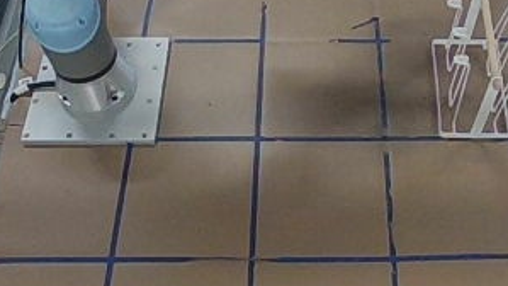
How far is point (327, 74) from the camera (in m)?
1.26
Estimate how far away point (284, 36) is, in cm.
130.4
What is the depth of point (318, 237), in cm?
108.4
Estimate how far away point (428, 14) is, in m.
1.33
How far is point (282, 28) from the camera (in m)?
1.31
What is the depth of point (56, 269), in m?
1.05
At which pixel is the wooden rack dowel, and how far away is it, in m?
(493, 60), 1.047 m
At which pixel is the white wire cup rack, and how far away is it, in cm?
(474, 82), 123.2 cm
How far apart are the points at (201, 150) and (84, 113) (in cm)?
23.7
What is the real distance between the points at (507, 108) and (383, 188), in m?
0.30
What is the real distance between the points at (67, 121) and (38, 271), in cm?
29.2
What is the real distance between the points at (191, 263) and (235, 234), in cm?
8.9
